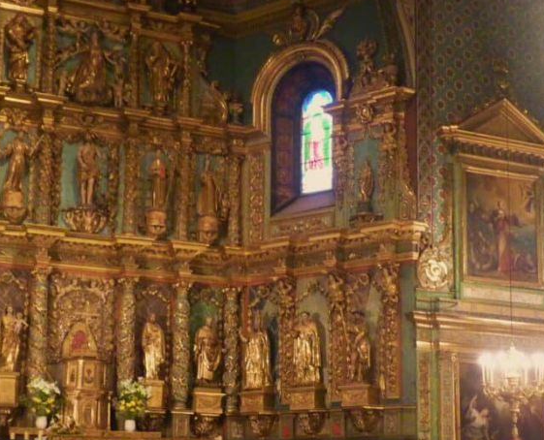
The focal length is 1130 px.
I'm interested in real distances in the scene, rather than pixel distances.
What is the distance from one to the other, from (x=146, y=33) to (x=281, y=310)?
637cm

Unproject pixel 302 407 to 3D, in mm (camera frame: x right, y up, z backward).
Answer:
(554, -3485, -20873)

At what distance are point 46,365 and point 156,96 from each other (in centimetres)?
585

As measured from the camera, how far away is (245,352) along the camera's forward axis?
72.9ft

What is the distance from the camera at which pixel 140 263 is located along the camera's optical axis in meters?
22.7

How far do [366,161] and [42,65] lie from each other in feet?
21.8

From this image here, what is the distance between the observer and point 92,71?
23.2 m

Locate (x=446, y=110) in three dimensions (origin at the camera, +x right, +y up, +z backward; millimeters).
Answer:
(3289, 2076, -21237)

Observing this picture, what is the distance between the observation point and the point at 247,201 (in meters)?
23.3

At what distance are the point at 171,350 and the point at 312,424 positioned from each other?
11.2 feet

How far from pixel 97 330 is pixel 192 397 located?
2243 millimetres

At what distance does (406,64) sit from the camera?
21.1 meters

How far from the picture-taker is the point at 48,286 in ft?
72.2

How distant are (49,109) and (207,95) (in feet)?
10.8

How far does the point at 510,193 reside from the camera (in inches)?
847

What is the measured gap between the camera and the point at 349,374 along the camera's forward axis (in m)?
20.3

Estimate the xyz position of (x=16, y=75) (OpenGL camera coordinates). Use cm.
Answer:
(-485, 275, -2230)

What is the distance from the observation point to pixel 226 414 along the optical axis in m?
22.1
